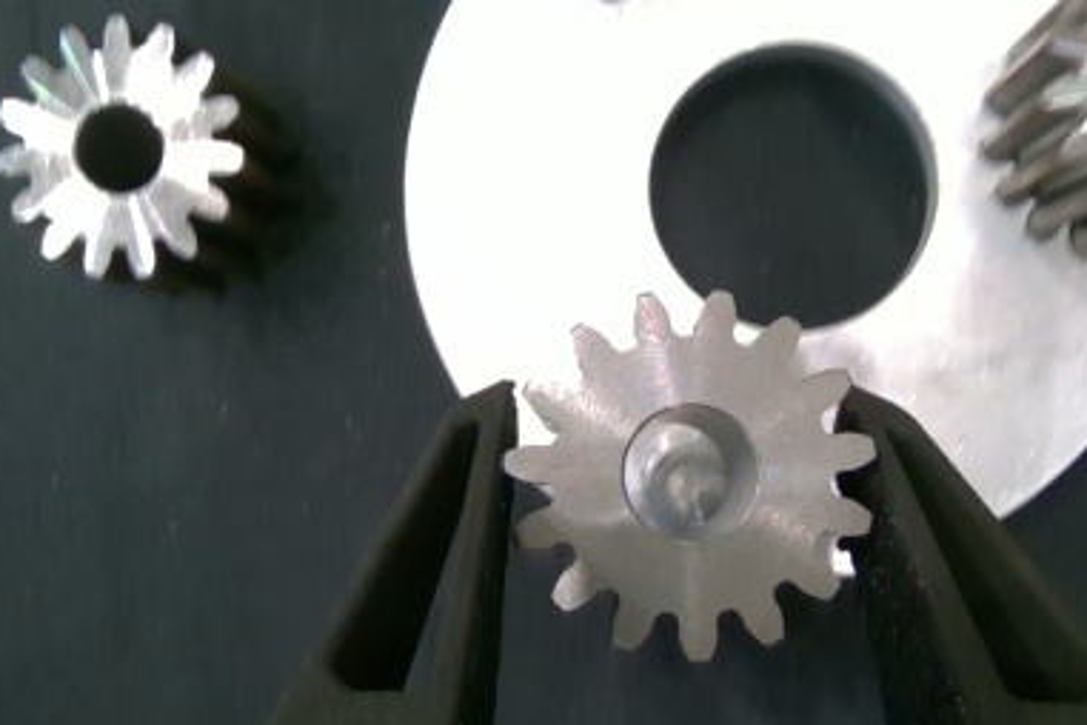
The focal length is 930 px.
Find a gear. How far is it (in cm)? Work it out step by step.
Location: (694, 460)
Edge pixels: (648, 294), (724, 610)
Apparent span = sqrt((724 - 648)^2 + (610 - 294)^2) = 325 px
True span: about 3.7 cm
Depth = focal length * true span / apparent span = 930 * 3.7 / 325 = 10.6 cm
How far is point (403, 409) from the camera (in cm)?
17.3
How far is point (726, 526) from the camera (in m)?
0.106
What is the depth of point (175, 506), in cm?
17.7
